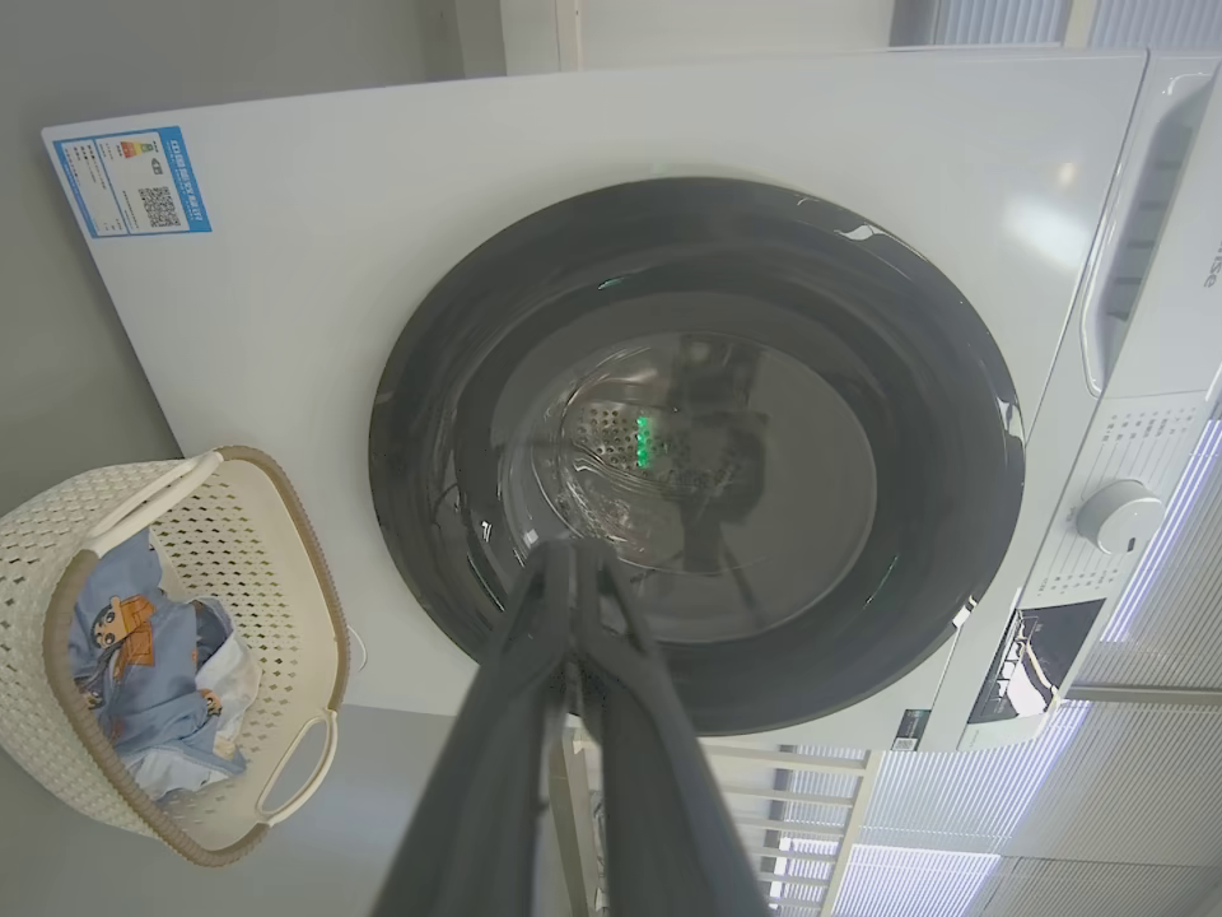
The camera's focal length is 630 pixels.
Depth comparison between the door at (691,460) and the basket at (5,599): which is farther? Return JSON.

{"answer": "door"}

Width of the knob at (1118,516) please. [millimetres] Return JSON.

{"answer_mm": 49}

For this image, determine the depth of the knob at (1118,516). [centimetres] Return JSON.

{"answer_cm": 41.6}

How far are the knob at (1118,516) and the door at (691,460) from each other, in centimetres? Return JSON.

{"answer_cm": 29.2}

